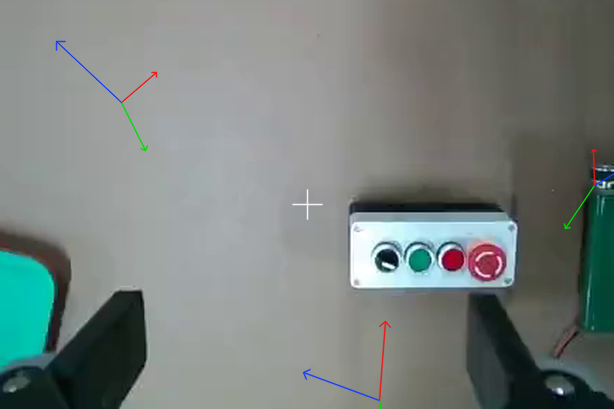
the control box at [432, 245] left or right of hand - Right
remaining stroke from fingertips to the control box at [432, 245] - 15 inches
